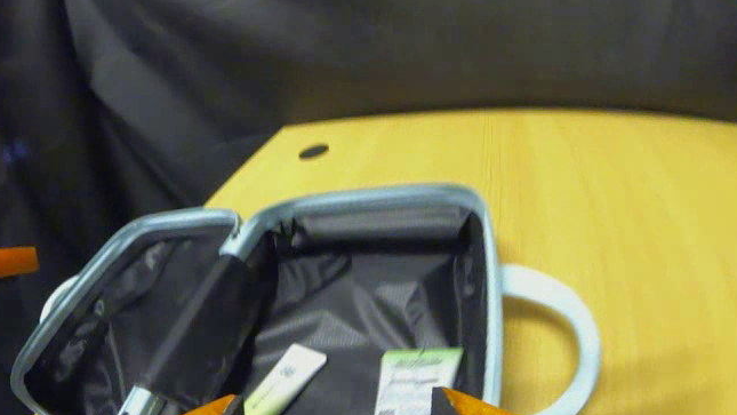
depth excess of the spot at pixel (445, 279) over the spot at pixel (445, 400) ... 199 millimetres
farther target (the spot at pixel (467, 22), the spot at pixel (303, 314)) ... The spot at pixel (467, 22)
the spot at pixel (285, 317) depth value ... 341 millimetres
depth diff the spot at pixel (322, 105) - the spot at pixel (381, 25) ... 123 millimetres
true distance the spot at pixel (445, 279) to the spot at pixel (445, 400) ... 203 millimetres
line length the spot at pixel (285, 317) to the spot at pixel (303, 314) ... 20 millimetres
